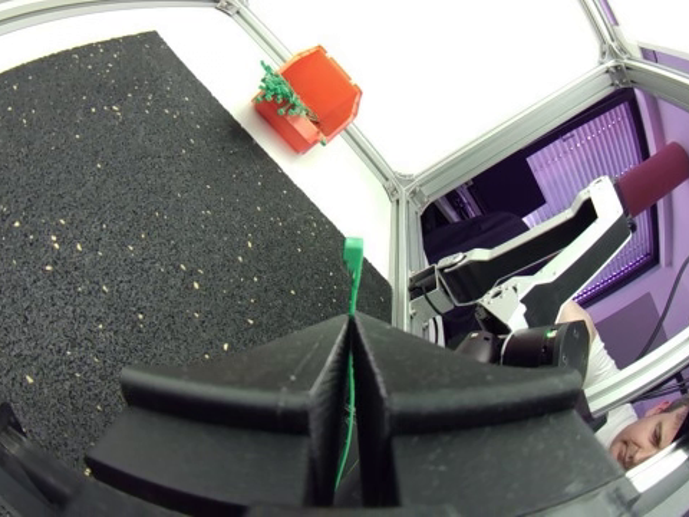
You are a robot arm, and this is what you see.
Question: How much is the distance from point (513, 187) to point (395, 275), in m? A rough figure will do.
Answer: 1.60 meters

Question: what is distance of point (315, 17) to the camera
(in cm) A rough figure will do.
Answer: 61 centimeters

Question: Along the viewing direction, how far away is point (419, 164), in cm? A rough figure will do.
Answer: 82 centimeters

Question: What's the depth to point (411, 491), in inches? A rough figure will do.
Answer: 1 inch

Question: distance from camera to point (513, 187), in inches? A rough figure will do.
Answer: 71 inches

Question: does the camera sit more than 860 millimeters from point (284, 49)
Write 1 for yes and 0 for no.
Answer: 0

